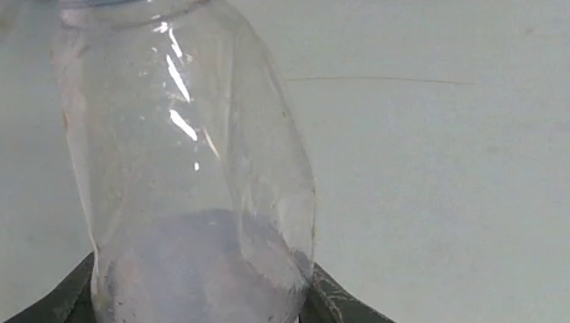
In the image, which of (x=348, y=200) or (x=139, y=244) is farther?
(x=348, y=200)

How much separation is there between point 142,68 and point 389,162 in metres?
0.267

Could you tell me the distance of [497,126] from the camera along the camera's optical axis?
31.1 cm

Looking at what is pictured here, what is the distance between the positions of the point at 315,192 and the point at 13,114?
32.8cm

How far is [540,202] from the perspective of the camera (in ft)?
0.974

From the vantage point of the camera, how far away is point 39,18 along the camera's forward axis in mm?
504

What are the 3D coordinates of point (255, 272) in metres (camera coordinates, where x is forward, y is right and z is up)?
(0.093, -0.005, -0.019)

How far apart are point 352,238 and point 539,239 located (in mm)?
100

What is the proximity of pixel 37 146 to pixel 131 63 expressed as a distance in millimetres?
454

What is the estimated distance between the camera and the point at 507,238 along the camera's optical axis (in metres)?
0.301

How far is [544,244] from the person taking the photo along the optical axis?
0.293m

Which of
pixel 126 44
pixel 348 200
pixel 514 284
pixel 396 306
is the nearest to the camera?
pixel 126 44

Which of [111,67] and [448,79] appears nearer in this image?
[111,67]

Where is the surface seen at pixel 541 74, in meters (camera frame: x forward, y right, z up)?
(0.306, 0.134, 0.045)

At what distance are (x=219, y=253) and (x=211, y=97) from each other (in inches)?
1.02

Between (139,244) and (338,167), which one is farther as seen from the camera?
(338,167)

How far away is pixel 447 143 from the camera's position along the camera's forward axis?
321 millimetres

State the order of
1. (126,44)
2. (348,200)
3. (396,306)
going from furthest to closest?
(348,200), (396,306), (126,44)

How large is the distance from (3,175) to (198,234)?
492 mm

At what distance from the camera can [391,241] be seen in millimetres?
327

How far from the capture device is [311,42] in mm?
368

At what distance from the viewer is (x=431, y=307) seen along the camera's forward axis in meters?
0.312

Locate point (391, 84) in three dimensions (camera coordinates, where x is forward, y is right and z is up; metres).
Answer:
(0.341, 0.063, 0.046)
